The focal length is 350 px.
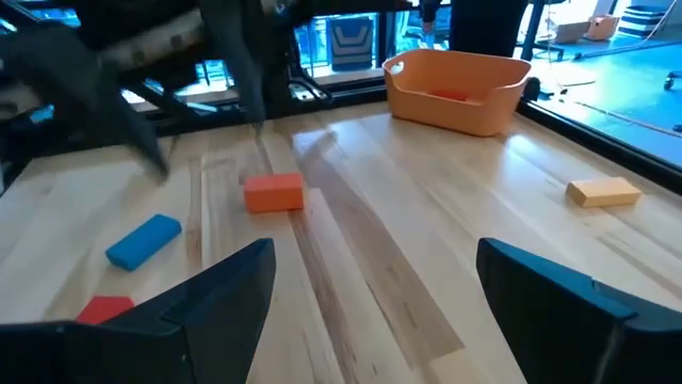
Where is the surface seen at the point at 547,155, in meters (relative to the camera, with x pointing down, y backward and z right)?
(-0.050, -0.452, 0.261)

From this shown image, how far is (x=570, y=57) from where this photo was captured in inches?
145.83

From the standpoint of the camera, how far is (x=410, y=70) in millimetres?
600

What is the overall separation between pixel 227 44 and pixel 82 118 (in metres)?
0.067

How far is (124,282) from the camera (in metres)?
0.297

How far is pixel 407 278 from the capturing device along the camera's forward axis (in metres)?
0.292

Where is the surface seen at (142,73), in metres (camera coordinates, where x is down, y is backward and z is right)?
(-0.064, -0.183, -0.109)

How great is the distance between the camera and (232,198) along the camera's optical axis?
0.393 m

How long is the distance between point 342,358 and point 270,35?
8.34 inches

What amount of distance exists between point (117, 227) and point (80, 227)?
4.0 cm

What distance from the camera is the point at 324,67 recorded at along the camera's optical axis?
11.357ft

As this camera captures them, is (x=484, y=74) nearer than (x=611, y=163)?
No

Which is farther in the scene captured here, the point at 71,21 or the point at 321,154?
the point at 321,154

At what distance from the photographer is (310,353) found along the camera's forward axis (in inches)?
9.47

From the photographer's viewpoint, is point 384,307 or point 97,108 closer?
point 97,108

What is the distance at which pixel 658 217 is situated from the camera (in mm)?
348

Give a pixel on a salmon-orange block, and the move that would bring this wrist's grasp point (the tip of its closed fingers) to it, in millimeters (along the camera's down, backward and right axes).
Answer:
[274,192], offset (-19, -252, -87)

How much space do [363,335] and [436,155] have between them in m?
0.280
